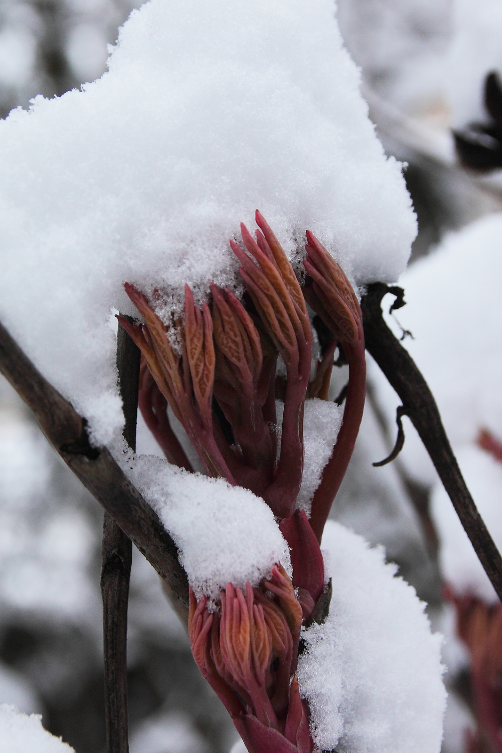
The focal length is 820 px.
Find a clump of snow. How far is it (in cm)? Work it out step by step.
Position in the image: (210, 524)
Edge pixels: (123, 453), (290, 574)
Size in pixels = sqrt((290 - 123)^2 + (574 - 453)^2) = 206 px
Real size ≈ 4.3 cm
Depth = focal length * real size / size in pixels = 820 * 4.3 / 206 = 17.1 cm
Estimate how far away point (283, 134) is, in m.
0.186
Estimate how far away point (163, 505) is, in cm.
17.5
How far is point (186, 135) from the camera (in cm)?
17.8
